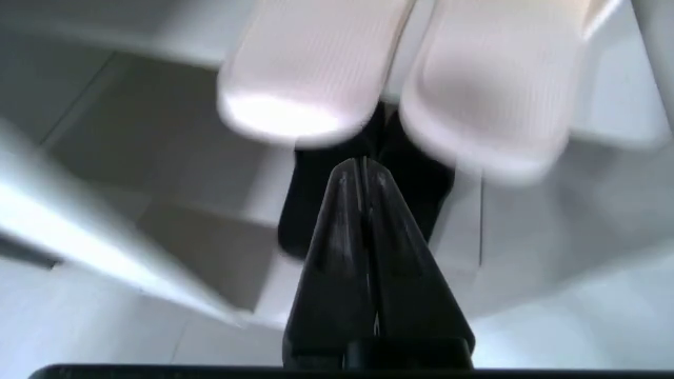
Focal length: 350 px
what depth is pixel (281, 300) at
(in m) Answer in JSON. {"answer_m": 0.565}
